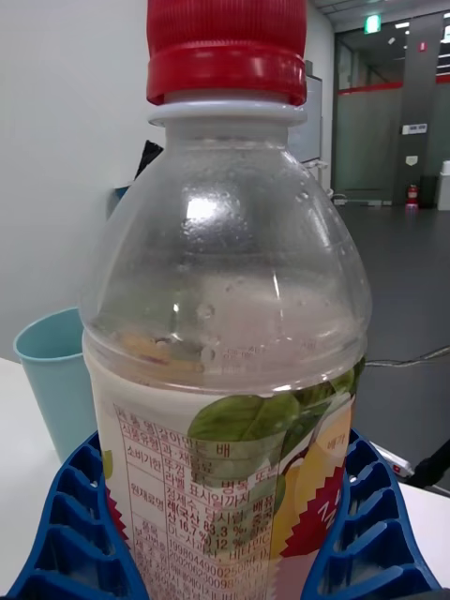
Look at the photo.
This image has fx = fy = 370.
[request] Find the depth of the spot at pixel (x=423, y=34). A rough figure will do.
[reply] 462 cm
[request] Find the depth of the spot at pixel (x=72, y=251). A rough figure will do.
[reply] 184 cm
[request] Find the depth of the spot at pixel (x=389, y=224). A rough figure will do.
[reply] 504 cm
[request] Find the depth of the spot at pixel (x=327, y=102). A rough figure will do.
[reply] 560 cm
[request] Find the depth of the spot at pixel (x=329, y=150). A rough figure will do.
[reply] 595 cm
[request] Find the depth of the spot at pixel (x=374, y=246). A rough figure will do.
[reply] 421 cm
